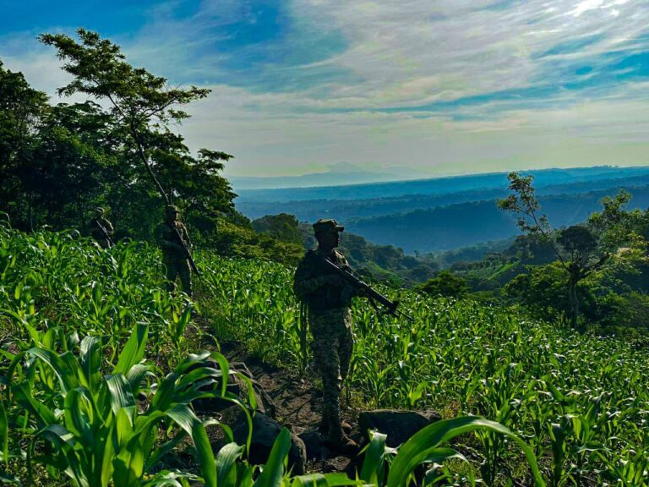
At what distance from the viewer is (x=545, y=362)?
10070 millimetres

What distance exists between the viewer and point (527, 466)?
538 cm

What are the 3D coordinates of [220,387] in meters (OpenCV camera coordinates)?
(-1.30, 1.80, 5.75)

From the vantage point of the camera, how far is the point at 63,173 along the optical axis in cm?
2825

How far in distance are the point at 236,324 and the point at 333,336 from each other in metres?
4.02

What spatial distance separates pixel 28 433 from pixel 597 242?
31.9 meters

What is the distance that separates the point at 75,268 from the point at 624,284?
221 ft

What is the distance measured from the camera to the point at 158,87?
26172mm

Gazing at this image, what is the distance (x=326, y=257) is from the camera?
5.98m

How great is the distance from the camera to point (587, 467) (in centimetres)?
491

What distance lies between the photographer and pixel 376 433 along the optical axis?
2.39m

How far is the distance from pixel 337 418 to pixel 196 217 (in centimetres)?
2653

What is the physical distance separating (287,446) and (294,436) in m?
2.36

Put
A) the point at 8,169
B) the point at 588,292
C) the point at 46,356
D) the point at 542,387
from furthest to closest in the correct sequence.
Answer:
1. the point at 588,292
2. the point at 8,169
3. the point at 542,387
4. the point at 46,356

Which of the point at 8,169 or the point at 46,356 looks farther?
the point at 8,169

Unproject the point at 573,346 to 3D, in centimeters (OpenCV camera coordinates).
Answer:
(733, 302, 1354)

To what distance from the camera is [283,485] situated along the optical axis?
7.17ft

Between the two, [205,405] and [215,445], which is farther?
[205,405]

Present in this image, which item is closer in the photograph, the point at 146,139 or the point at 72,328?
the point at 72,328

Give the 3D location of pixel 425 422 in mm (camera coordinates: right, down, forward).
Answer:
(1129, 1998, 5137)

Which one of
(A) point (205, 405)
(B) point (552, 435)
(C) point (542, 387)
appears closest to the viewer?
(B) point (552, 435)

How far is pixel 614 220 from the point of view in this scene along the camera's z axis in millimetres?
28422

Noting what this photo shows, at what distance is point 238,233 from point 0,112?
16.0 metres
